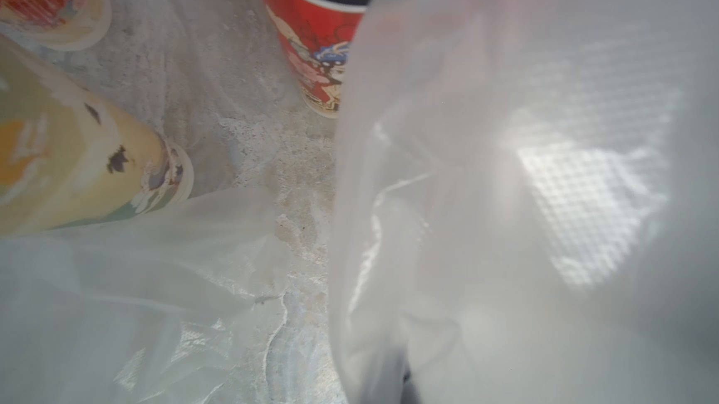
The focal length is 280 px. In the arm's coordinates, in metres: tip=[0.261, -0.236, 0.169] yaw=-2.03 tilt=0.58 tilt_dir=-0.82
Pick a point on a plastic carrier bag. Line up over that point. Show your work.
Plastic carrier bag: pixel (137, 302)
Spot straight below the gripper: (353, 273)
Gap right in the image ≈ -0.161 m
Gap up in the image ≈ -0.014 m
Image right, in the arm's axes = (cos(yaw), sin(yaw)) = (cos(-2.03), sin(-2.03)) = (-0.443, -0.896)
Image up, in the arm's axes = (-sin(yaw), cos(yaw)) = (0.896, -0.443)
Move = gap right × image right + gap up × image up = -0.161 × (-0.443, -0.896) + (-0.014) × (0.896, -0.443) = (0.059, 0.150) m
New position = tip + move = (0.261, -0.236) + (0.059, 0.150) = (0.320, -0.086) m
Distance to move = √(0.059² + 0.150²) = 0.161 m
Lined up to begin with (within 0.02 m)? 0.161 ≥ 0.02, so no
